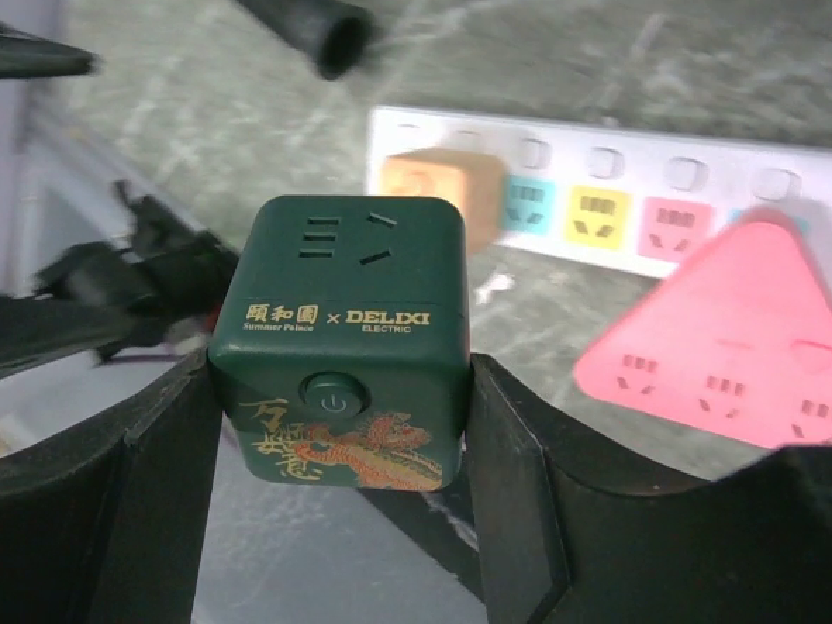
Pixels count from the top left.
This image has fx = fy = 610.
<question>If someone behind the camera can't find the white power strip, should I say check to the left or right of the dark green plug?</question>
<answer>right</answer>
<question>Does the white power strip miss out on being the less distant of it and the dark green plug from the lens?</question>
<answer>yes</answer>
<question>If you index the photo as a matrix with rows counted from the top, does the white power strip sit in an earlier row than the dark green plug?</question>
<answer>yes</answer>
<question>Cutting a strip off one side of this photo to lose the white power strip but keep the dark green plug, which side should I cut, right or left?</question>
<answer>right</answer>
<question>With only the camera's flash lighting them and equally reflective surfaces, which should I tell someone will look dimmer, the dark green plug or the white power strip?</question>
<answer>the white power strip</answer>
